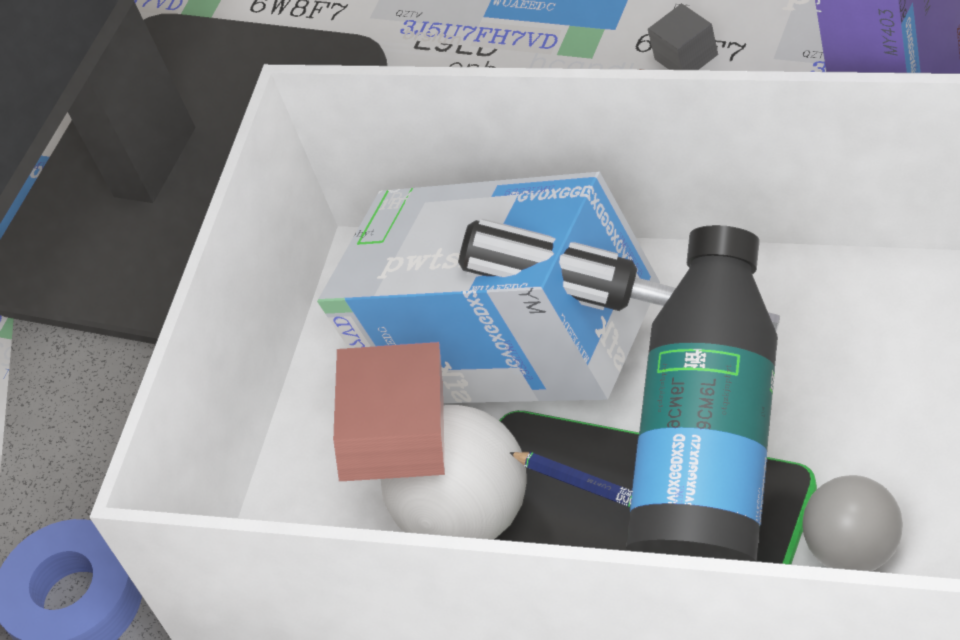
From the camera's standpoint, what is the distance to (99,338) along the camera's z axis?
117.1cm

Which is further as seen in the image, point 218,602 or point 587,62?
point 587,62

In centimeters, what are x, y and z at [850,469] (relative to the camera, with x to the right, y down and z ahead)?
(16.7, 6.7, 101.4)

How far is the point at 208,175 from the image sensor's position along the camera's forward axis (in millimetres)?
1212

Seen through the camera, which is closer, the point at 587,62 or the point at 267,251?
the point at 267,251

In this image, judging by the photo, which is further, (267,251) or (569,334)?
(267,251)

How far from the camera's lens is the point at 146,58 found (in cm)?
118.1

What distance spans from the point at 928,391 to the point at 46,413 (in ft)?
1.455

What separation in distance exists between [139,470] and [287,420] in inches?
5.54

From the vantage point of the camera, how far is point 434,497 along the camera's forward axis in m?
0.979

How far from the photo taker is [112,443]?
1126 mm

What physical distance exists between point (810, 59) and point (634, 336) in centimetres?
22.4

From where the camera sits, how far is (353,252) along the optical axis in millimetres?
1060

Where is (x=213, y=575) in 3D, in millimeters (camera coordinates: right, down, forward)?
(-114, 110, 964)

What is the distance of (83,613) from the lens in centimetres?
104.3

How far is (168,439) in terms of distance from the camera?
3.285 feet

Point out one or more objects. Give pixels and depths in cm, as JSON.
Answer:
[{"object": "block", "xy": [389, 412], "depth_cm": 96.1}]

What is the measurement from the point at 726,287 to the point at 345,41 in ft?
1.286
